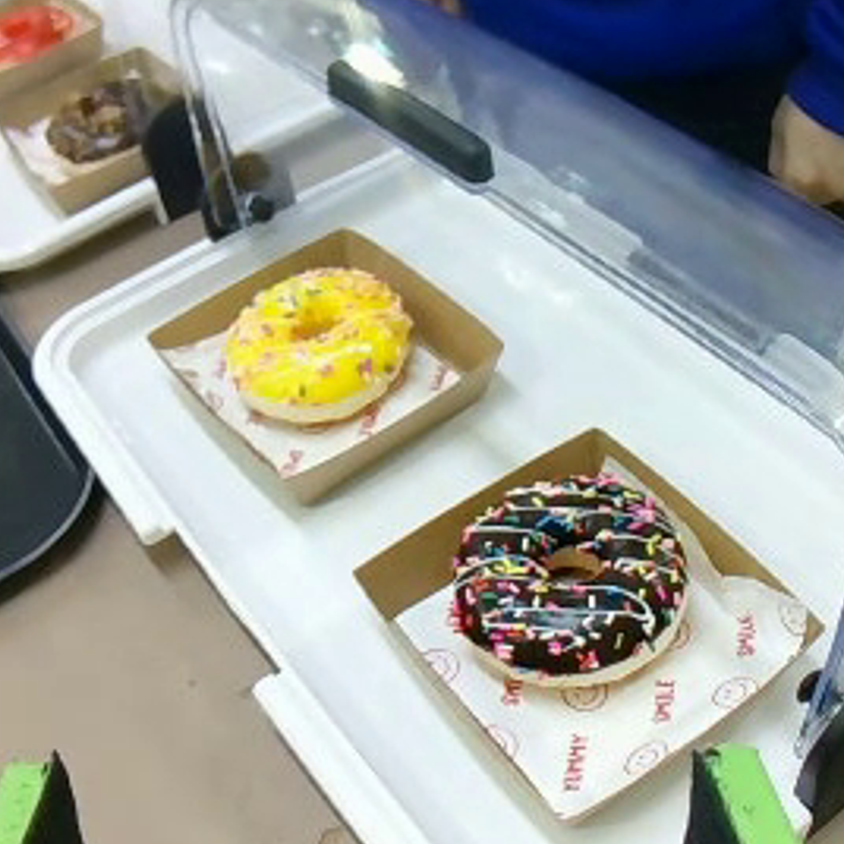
Excluding the object nearer the right edge of the view, which one remains, the yellow donut @ (322, 341) or the sprinkled chocolate donut @ (568, 571)? -> the yellow donut
If the sprinkled chocolate donut @ (568, 571) were moved to the other side of the yellow donut @ (322, 341), which way would it travel in the picture, left or right? -> left
